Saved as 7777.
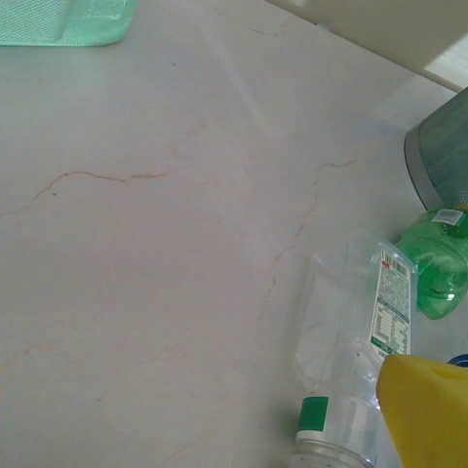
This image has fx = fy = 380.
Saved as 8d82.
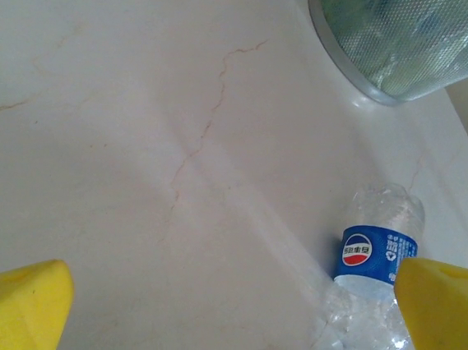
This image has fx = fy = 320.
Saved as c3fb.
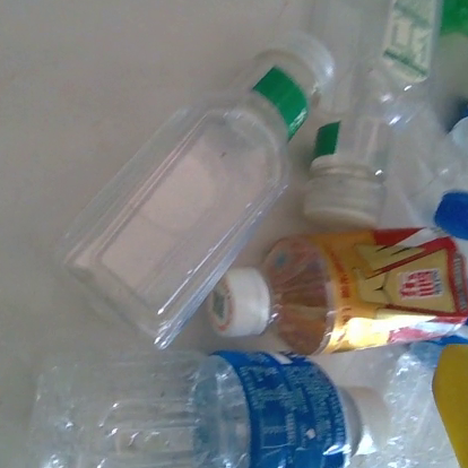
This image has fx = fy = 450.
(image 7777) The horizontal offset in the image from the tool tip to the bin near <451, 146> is twenty-eight centimetres right.
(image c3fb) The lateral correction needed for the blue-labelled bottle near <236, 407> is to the right.
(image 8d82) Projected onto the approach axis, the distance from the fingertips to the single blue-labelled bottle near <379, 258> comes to eleven centimetres.
